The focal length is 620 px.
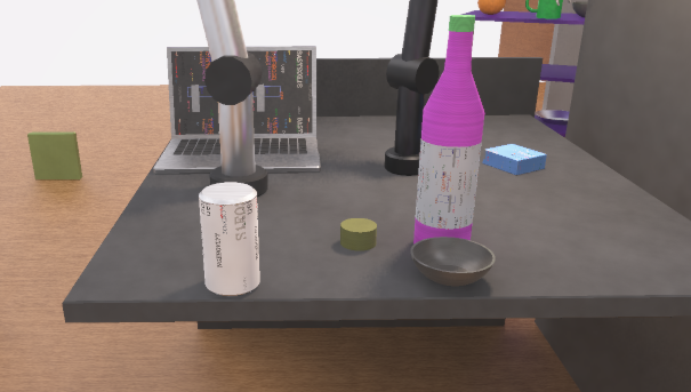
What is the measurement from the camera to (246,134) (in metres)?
1.002

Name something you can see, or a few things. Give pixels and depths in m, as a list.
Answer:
- cylinder [358,234]: 0.839 m
- bottle [450,143]: 0.785 m
- bowl [451,258]: 0.811 m
- laptop [273,112]: 1.324 m

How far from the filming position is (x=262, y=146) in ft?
4.148

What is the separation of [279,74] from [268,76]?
0.071 ft

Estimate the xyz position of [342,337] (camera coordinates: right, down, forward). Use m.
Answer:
(-0.011, 0.398, 1.746)

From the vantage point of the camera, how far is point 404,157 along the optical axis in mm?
1139

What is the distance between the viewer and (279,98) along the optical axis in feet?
4.331

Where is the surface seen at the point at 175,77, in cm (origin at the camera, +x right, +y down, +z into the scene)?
(-35.6, -24.8, 129.3)

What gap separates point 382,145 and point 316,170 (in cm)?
22.9

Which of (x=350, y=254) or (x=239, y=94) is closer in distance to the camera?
(x=350, y=254)

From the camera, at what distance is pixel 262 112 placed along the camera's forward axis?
4.337 feet

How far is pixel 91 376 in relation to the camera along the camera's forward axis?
153.7 cm

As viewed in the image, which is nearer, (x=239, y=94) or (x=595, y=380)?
(x=239, y=94)

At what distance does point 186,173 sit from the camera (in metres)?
1.133

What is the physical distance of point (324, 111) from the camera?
1.568m

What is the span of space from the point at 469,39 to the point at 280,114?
2.061ft

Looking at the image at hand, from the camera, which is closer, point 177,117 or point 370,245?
point 370,245

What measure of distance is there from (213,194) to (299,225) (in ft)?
0.820
